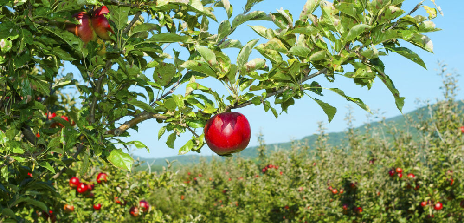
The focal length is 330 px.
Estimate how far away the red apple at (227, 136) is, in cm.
146.6
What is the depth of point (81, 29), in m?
1.681
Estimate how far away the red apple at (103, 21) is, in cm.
167.3
